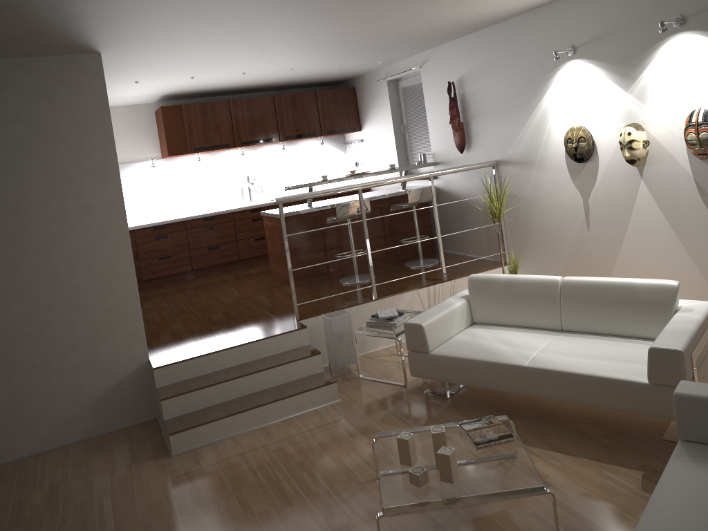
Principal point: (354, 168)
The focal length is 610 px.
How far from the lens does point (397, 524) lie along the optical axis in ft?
9.63

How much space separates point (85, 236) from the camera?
4468 millimetres

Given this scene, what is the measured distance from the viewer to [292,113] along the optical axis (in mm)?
8290

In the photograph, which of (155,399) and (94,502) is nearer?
(94,502)

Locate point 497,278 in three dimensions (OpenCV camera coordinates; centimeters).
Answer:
(106, 82, 448)

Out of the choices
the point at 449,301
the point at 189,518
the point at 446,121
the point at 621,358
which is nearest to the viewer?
the point at 189,518

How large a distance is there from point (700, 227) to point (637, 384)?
1.46 metres

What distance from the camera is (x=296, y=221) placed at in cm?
650

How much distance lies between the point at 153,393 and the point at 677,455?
362cm

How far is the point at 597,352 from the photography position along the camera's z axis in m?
3.65

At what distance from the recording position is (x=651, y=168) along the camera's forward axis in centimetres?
444

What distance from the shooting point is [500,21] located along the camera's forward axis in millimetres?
5638

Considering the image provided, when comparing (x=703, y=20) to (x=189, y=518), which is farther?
(x=703, y=20)

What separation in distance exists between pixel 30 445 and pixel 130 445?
74 cm

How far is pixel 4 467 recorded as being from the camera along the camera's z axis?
4163 millimetres

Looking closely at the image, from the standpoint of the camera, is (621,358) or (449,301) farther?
(449,301)

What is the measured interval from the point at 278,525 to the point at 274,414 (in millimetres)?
1211

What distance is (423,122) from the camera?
746 centimetres

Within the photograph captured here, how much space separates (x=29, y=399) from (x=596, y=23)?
5.03m

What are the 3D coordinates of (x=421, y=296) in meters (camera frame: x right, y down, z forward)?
(0.63, 1.20, 5.65)

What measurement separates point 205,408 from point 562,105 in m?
3.71

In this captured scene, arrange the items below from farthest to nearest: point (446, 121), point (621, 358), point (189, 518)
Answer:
point (446, 121)
point (621, 358)
point (189, 518)

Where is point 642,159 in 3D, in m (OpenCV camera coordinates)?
(2.12, -0.07, 4.45)
